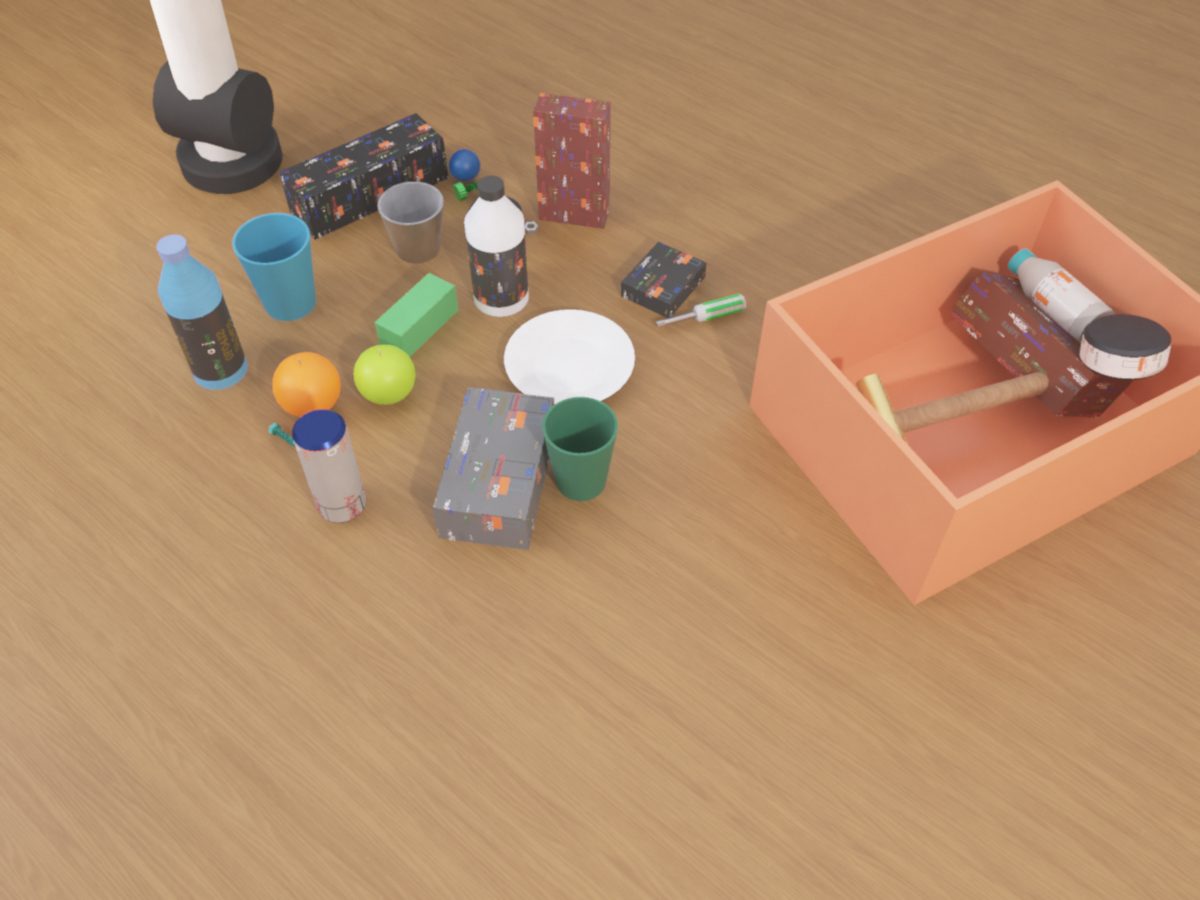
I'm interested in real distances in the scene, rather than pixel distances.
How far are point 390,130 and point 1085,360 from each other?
36.01 inches

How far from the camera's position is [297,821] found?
101.8 cm

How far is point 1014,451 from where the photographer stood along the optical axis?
1270 mm

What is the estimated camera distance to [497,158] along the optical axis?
5.206 feet

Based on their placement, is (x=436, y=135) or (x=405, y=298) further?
(x=436, y=135)

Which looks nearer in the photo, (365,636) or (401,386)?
(365,636)

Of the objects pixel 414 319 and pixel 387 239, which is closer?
pixel 414 319

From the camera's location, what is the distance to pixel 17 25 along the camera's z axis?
5.854 feet

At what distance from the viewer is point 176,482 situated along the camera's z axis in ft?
4.087

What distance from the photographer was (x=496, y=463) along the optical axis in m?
1.190

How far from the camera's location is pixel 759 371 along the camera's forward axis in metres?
1.256

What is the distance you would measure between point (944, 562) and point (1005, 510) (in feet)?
0.250

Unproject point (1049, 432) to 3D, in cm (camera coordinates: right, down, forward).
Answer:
(50.9, -2.0, 128.7)

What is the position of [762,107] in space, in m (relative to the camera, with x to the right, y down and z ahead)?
(0.237, -0.500, 1.659)

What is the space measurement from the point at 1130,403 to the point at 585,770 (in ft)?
2.509

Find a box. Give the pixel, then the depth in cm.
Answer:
[663,279], 140.2 cm

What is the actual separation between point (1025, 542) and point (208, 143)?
3.705 ft

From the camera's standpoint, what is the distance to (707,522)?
1215mm
